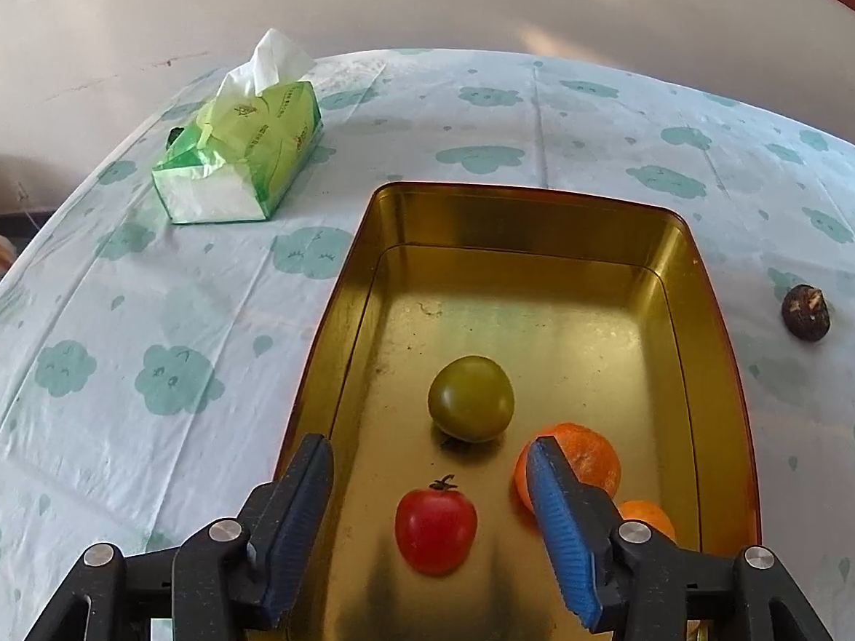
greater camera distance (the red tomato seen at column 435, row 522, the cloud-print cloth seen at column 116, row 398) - The cloud-print cloth.
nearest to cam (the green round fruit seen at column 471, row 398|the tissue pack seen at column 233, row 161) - The green round fruit.
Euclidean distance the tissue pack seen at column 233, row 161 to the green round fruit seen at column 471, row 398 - 22.3cm.
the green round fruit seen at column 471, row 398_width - 3.6cm.
